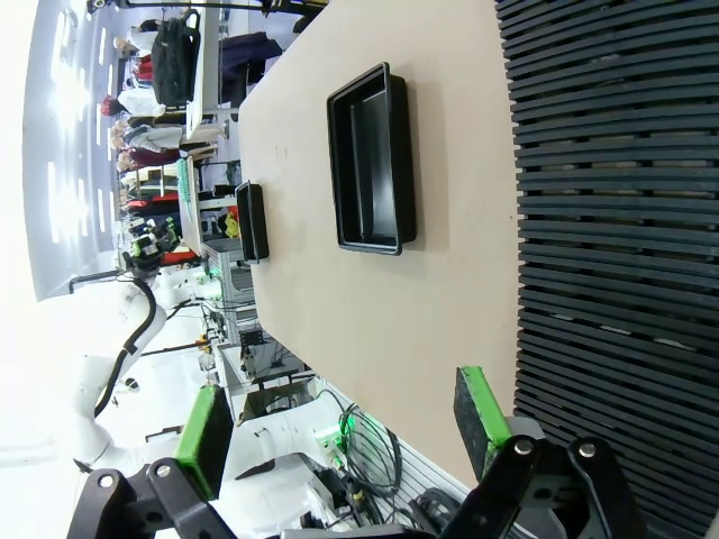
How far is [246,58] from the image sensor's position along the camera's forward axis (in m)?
2.46

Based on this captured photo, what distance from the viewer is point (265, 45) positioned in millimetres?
2432

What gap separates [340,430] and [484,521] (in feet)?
3.08

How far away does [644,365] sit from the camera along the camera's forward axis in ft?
0.64

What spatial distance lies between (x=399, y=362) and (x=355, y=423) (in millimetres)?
533

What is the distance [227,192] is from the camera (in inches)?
121.68

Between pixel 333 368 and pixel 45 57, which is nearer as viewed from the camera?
pixel 333 368

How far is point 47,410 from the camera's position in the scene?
2981mm

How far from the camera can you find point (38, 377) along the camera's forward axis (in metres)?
2.98

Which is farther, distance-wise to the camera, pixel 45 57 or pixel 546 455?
pixel 45 57

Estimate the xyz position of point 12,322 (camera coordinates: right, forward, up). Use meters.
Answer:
(-3.339, 2.867, -0.419)

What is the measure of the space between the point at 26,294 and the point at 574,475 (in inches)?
171.24

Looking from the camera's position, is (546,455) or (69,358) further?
(69,358)

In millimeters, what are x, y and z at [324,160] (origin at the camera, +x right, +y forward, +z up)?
(-52, 567, 171)

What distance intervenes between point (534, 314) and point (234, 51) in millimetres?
2771

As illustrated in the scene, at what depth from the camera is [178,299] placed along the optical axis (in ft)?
8.12

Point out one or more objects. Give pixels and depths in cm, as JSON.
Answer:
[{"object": "empty tray", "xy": [370, 158], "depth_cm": 45.7}]

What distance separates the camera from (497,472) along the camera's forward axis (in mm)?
85
